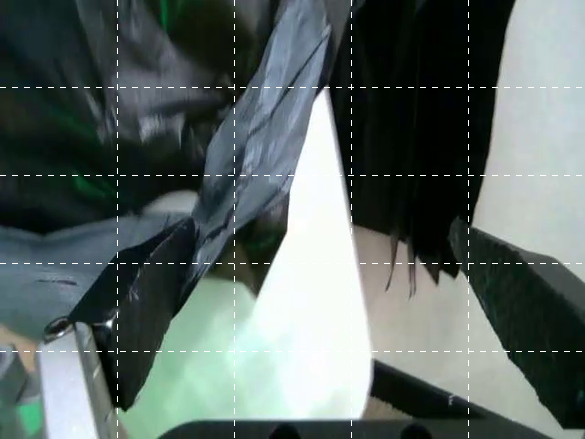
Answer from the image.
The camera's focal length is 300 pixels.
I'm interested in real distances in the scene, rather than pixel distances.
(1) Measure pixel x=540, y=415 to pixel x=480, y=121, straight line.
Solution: ~31.4 cm
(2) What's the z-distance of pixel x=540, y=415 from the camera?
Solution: ~38.5 cm
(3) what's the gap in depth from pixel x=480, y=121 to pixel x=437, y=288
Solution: ~11.5 cm
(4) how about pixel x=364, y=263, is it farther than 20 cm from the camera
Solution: yes
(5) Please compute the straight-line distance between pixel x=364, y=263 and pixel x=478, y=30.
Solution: ~25.8 cm
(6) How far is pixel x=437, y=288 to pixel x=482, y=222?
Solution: ~8.7 cm
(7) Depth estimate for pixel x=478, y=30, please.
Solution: ~27.3 cm
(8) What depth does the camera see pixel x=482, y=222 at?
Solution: ~36.3 cm
